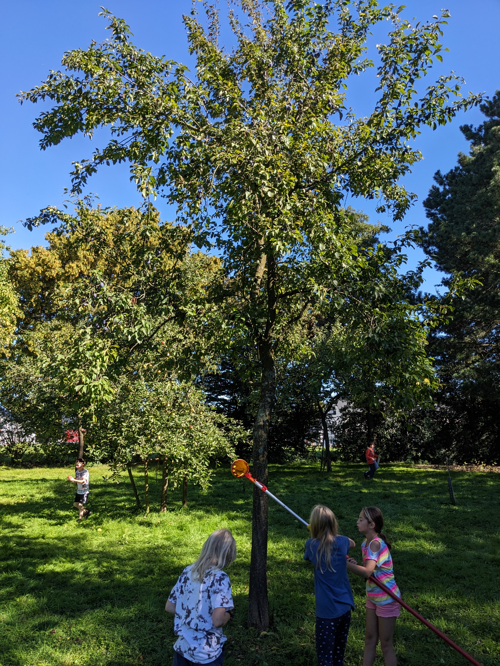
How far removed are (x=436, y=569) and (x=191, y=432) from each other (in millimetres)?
6052

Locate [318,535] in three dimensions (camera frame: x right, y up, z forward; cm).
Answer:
(62, -181, 386)

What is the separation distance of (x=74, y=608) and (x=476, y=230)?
17.0 metres

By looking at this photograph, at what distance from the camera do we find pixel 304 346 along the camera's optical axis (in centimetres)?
789

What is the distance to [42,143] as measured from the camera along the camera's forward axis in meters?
6.11

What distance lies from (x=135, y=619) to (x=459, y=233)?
1696cm

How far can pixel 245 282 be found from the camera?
6.90 meters

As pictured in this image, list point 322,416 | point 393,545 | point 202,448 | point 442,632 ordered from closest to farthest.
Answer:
point 442,632 < point 393,545 < point 202,448 < point 322,416

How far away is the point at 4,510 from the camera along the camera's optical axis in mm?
12578

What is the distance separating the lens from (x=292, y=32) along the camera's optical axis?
23.4ft

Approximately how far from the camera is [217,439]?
37.4 feet

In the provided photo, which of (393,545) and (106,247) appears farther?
(393,545)

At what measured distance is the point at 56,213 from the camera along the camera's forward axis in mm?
6254

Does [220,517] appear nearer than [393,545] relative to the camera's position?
No

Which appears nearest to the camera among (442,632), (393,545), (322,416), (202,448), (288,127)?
(442,632)

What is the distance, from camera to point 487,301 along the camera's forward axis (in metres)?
15.6

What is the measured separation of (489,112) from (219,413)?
17643 millimetres

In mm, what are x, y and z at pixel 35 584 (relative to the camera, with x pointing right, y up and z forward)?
(-3552, -4178, 7133)

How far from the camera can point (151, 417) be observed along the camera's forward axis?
1052cm

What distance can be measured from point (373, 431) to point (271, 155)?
19.3 meters

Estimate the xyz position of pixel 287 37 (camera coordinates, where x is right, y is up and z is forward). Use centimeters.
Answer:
(63, 494, 718)

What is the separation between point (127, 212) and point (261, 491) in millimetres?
4614

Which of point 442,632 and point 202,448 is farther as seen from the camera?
point 202,448
